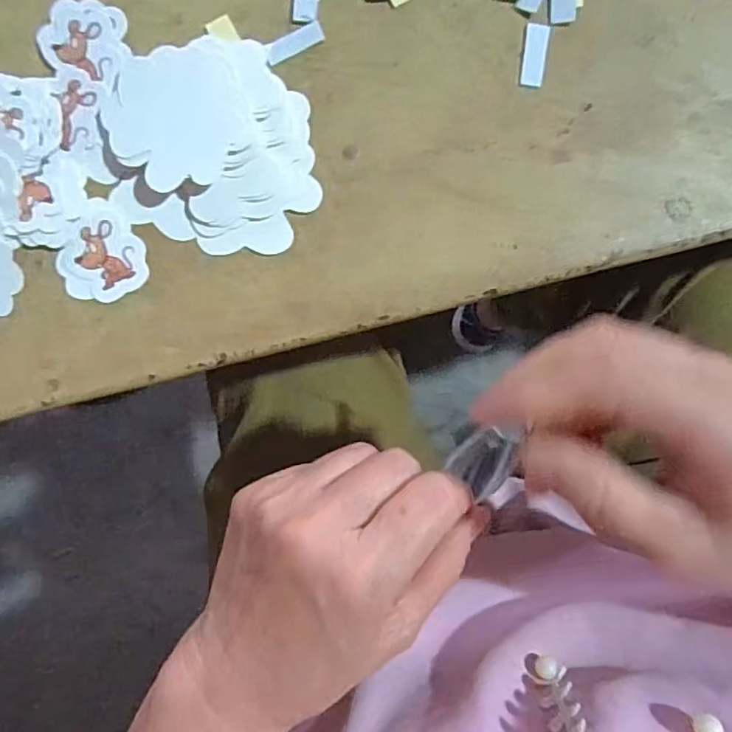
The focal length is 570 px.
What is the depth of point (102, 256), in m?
0.261
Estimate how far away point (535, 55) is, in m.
0.258
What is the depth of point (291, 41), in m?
0.260
